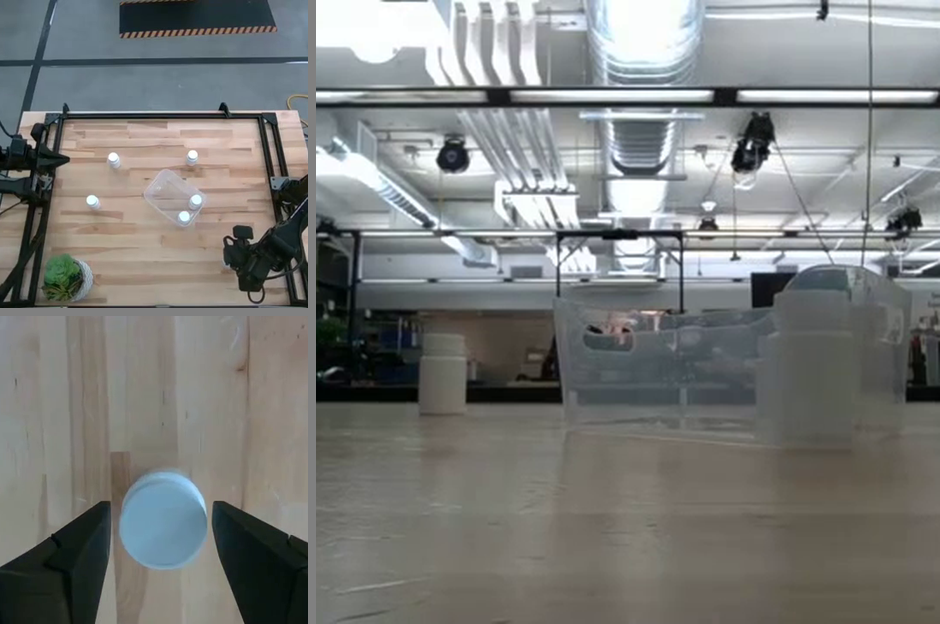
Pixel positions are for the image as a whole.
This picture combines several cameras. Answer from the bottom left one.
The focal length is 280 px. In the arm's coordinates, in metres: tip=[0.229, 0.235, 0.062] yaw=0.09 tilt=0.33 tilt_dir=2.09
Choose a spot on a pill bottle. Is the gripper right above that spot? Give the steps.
Pill bottle: at (163, 519)
Where the gripper would land: (168, 518)
Gap right in the image ≈ -0.002 m
Gap up in the image ≈ 0.001 m
Image right, in the arm's axes = (cos(yaw), sin(yaw)) = (cos(0.09), sin(0.09)) = (0.996, 0.090)
Image up, in the arm's axes = (-sin(yaw), cos(yaw)) = (-0.090, 0.996)
Move = gap right · image right + gap up · image up = -0.002 · (0.996, 0.090) + 0.001 · (-0.090, 0.996) = (-0.002, 0.001) m
Target = tip + move = (0.229, 0.235) + (-0.002, 0.001) = (0.227, 0.236) m
Distance to move = √((-0.002)² + 0.001²) = 0.002 m
Lined up (within 0.02 m)? 0.002 < 0.02, so yes
